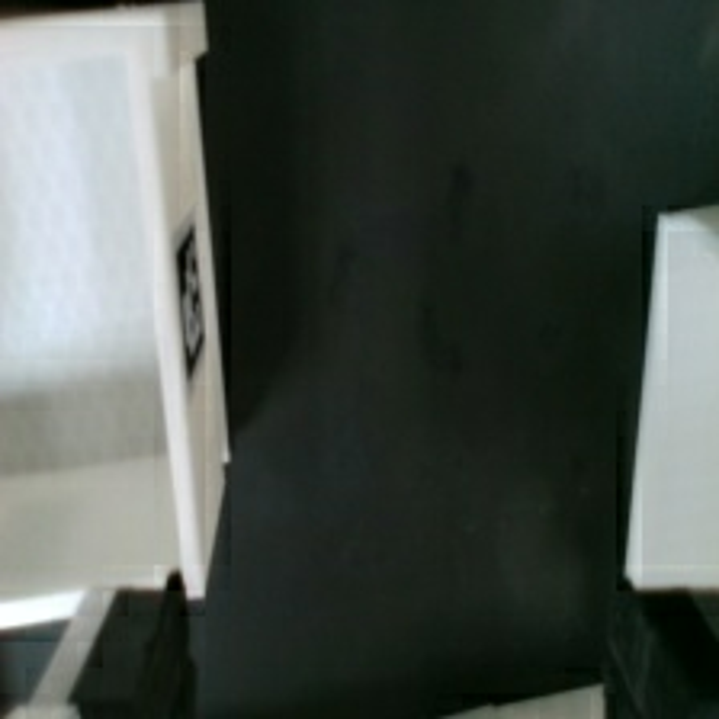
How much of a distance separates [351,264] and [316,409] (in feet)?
0.10

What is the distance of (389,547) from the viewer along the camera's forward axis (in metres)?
0.19

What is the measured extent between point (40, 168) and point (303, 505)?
102mm

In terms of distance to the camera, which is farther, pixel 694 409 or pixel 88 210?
pixel 694 409

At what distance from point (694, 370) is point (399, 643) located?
124 mm

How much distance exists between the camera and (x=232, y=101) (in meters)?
0.15

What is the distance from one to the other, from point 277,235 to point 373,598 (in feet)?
0.29

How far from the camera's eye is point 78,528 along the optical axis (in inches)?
5.99

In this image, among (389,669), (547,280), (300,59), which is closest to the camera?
(300,59)

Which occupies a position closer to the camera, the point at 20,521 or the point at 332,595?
the point at 20,521

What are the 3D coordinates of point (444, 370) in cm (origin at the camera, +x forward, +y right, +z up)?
(17.7, 2.8, -0.3)

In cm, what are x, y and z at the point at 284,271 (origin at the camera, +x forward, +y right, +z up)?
(16.4, -2.6, 1.5)

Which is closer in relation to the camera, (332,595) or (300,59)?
(300,59)

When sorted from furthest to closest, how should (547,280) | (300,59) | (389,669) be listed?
(389,669), (547,280), (300,59)

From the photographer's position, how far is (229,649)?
19.4 centimetres

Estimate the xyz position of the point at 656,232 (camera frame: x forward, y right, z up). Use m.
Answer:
(0.173, 0.099, 0.023)

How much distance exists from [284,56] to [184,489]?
0.247 feet

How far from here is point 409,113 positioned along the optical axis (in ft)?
0.52

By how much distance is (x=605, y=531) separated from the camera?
0.20 metres

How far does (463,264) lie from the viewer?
0.17 metres

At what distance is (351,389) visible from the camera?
0.576ft

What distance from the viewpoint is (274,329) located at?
168mm
